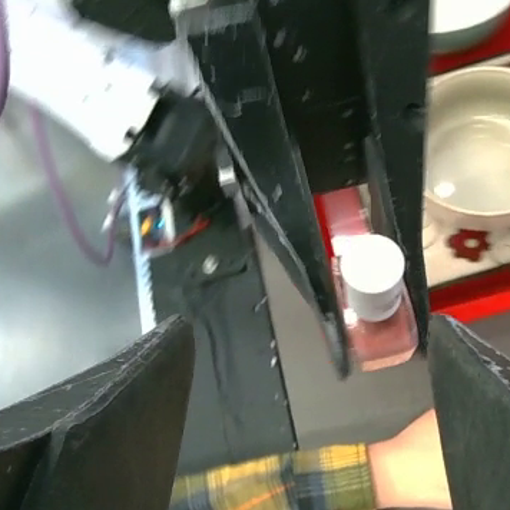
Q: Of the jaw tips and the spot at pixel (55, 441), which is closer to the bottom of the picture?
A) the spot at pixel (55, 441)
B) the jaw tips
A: A)
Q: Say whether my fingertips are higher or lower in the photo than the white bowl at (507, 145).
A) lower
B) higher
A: A)
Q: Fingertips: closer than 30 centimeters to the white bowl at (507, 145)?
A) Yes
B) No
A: B)
